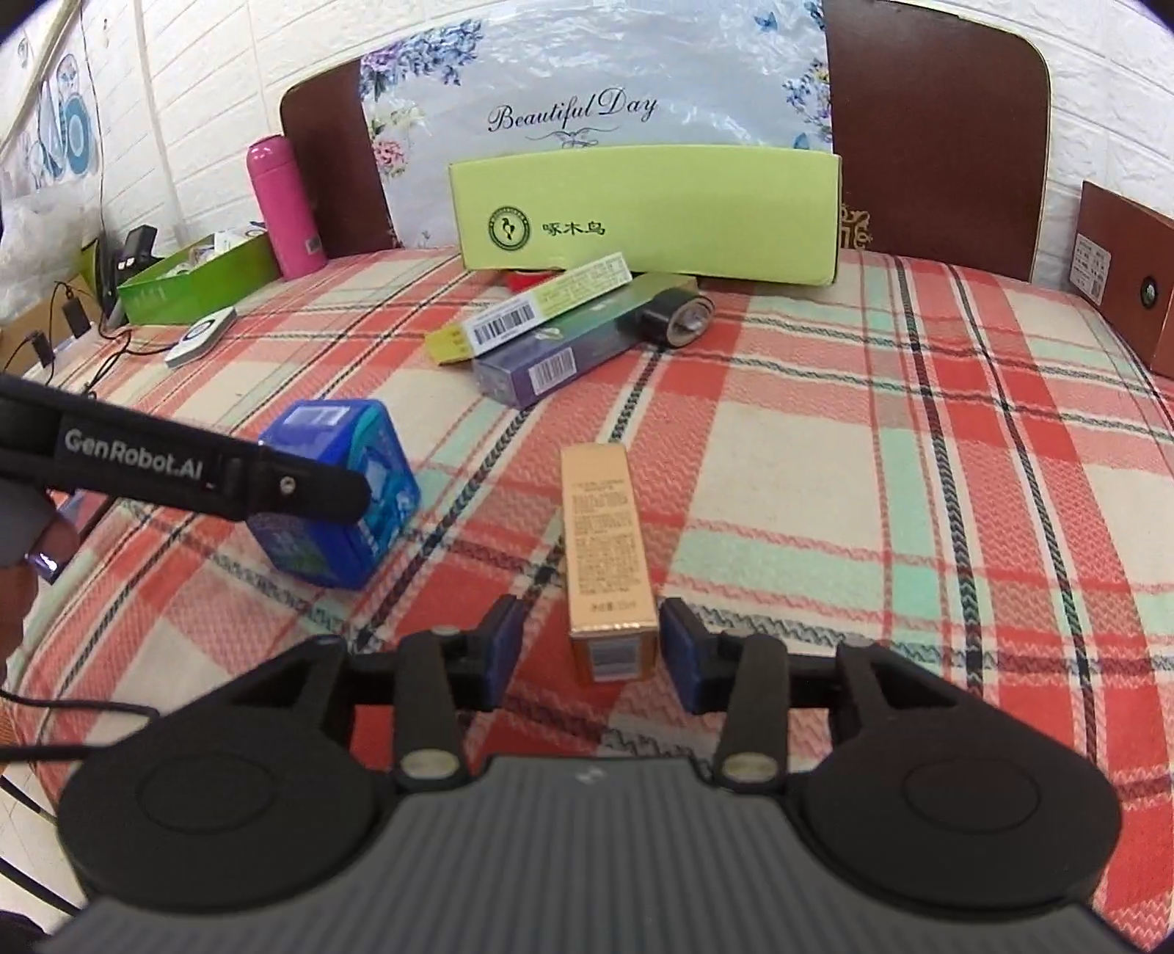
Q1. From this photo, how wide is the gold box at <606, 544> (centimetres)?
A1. 2.1

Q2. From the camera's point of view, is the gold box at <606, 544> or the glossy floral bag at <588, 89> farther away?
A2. glossy floral bag

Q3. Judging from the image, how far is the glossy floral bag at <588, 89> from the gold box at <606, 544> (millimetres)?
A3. 457

